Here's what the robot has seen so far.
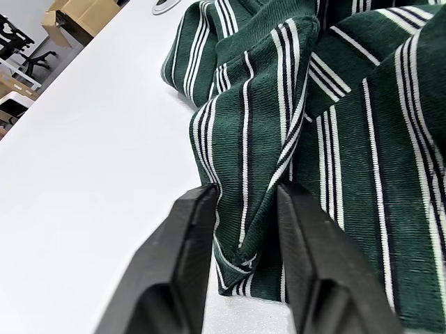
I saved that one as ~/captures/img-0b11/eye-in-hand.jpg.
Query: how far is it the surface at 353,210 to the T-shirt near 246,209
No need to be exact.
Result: About 2 inches
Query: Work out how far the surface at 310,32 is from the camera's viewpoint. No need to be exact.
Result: About 3 inches
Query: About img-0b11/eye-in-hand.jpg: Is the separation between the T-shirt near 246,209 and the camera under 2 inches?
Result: No
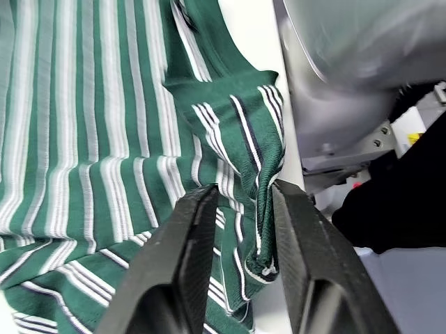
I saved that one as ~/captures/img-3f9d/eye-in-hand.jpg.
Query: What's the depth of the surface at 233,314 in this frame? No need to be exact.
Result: About 4 inches
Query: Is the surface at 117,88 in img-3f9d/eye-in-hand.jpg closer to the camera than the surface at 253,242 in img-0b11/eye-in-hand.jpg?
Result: No
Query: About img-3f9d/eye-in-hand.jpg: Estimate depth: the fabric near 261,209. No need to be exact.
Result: About 4 inches
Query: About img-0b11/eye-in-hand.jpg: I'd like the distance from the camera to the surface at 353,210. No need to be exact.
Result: About 4 inches
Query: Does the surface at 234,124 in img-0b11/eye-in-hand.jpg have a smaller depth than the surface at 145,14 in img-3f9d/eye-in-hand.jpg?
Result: Yes
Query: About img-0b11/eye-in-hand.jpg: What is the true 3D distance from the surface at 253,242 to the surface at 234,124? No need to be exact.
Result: About 2 inches
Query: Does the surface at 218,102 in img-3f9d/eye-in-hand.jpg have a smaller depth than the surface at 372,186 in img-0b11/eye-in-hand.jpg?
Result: No
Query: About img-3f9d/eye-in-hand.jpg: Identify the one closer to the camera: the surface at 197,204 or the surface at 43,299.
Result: The surface at 197,204
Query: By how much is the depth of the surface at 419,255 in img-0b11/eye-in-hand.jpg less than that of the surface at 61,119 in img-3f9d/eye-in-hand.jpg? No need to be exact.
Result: 3 inches
